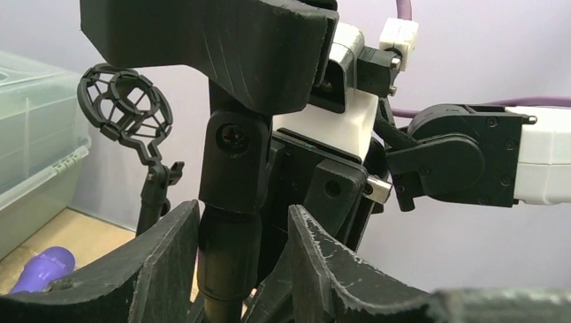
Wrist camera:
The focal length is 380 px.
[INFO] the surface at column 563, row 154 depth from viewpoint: 23.1 cm
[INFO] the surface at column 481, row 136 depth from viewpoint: 23.6 cm
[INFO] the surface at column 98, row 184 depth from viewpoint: 63.0 cm
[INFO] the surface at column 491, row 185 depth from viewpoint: 24.3 cm
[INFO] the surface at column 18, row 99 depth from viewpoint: 38.4 cm
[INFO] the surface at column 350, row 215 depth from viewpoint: 18.7 cm
